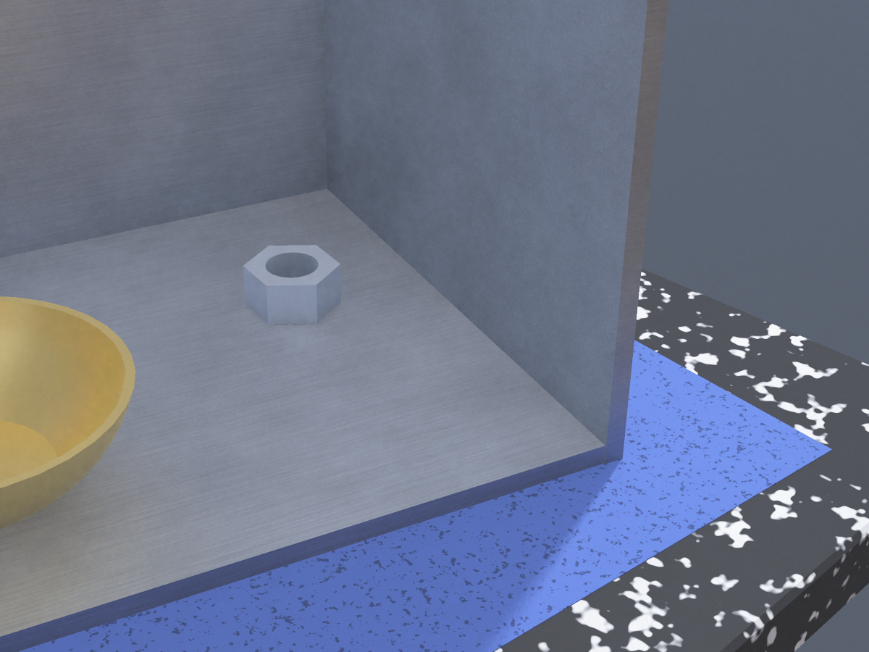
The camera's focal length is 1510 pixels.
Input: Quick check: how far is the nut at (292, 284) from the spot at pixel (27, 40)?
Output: About 13.9 centimetres apart.
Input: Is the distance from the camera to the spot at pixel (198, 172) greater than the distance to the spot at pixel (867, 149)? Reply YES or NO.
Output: NO
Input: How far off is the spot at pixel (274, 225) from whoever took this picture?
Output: Roughly 64.0 centimetres from the viewpoint.
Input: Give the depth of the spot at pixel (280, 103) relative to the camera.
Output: Around 64.0 centimetres.
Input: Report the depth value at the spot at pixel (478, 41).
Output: The spot at pixel (478, 41) sits about 51.9 centimetres away.
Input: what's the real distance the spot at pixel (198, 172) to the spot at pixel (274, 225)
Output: The distance is about 3.9 centimetres.
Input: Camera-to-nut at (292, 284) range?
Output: About 56.2 centimetres from the camera.
